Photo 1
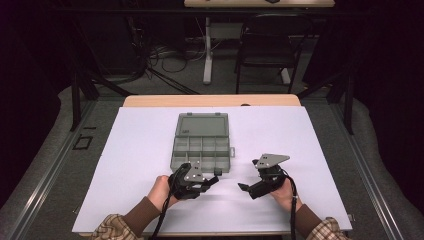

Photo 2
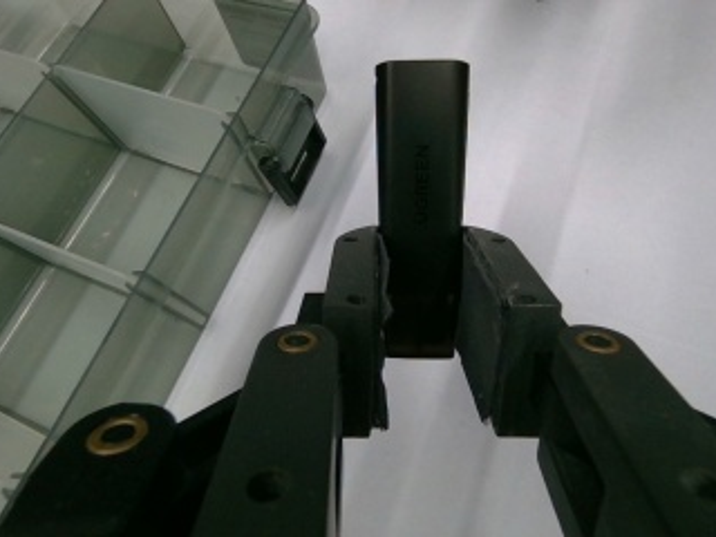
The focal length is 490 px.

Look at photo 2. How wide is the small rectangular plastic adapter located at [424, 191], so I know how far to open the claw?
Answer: 1.5 centimetres
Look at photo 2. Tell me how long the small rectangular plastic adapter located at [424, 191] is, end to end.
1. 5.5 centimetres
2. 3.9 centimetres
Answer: 1
